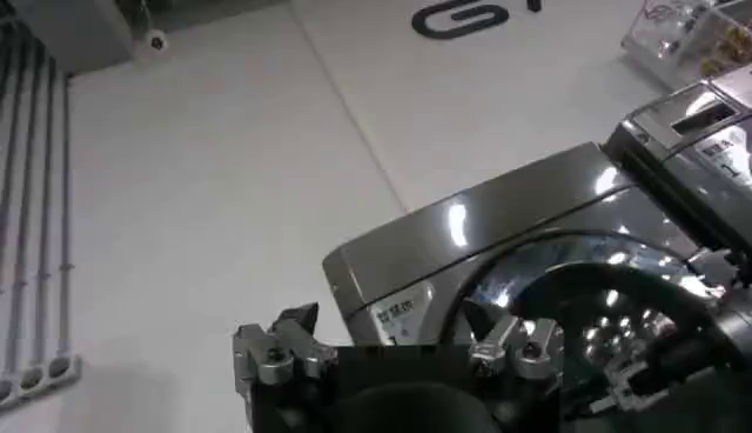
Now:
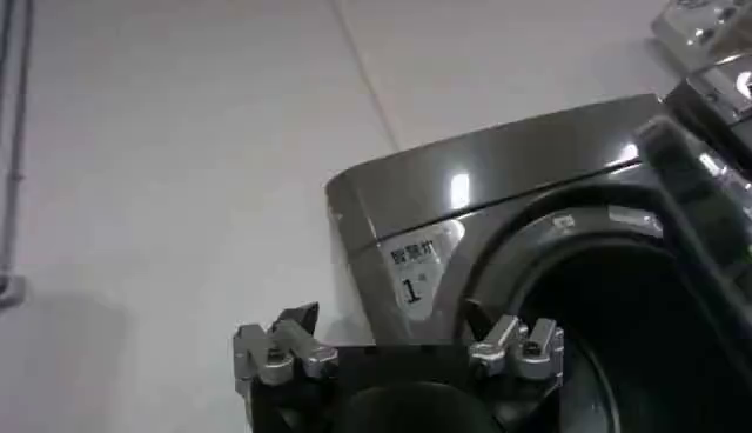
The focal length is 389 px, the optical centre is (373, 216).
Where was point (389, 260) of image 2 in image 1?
[377, 320]
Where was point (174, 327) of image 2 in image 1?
[212, 387]
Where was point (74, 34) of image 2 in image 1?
[104, 132]
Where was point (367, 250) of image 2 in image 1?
[357, 313]
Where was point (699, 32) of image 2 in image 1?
[667, 45]
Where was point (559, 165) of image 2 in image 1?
[514, 219]
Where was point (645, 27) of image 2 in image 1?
[617, 45]
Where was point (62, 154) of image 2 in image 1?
[103, 240]
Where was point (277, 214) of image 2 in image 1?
[294, 271]
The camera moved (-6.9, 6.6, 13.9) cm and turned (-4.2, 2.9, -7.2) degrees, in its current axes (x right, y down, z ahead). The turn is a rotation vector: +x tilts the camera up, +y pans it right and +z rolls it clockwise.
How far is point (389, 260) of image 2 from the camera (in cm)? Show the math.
In image 1: (377, 320)
Lens distortion: small
Corrected for the turn = (377, 320) rotated by (4.2, -2.9, 7.2) degrees = (346, 289)
Parallax in x = 346 - 389 = -43 px
Pixels from centre = 346 - 373 = -27 px
Depth = (focal length * move right - pixels from centre * move ahead) / parallax = (389 * (-6.9) - (-27) * 13.9) / (-43) = (-2684.1 - (-375.3)) / (-43) = -2308.8 / (-43) = 53.7 cm
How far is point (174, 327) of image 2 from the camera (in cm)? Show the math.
In image 1: (212, 387)
Lens distortion: small
Corrected for the turn = (212, 387) rotated by (4.2, -2.9, 7.2) degrees = (175, 335)
Parallax in y = 335 - 327 = 8 px, too small to triangulate
Depth: about 117.5 cm
